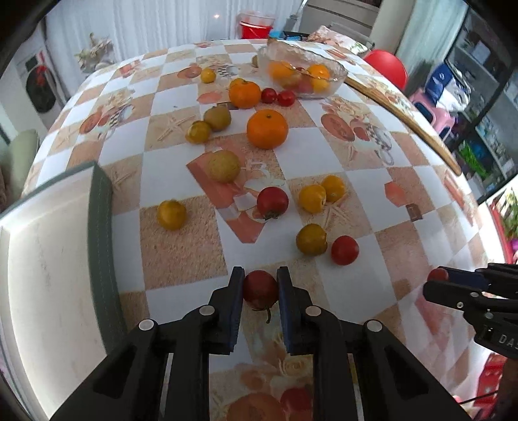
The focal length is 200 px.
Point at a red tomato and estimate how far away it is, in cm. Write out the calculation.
Position in the image: (344, 249)
Opposite edges: (345, 235), (345, 265)
Span in the image = 265 - 235 = 30 px
Actual span ≈ 2.1 cm
Distance from the camera = focal length · actual span / span in the image = 200 · 2.1 / 30 = 14.0 cm
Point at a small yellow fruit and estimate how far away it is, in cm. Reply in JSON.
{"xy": [198, 133], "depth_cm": 16.6}
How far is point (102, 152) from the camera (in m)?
0.166
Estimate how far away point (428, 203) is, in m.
0.185
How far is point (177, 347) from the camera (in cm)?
5.6
